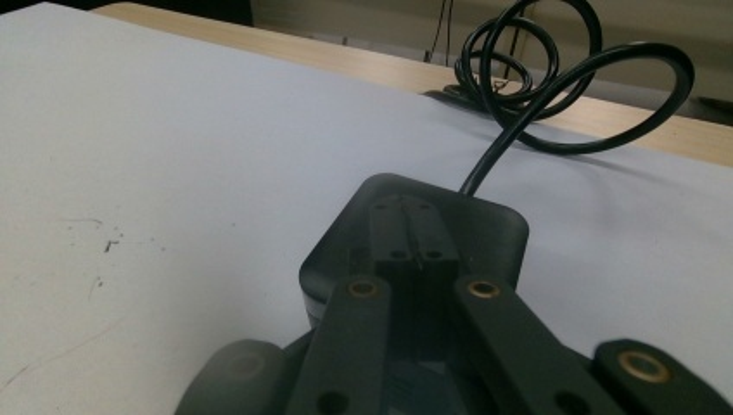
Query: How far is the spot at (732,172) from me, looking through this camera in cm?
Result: 22.3 cm
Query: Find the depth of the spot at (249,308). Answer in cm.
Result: 16.5 cm
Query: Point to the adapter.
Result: (493,229)
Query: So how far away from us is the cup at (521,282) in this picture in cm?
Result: cup not visible
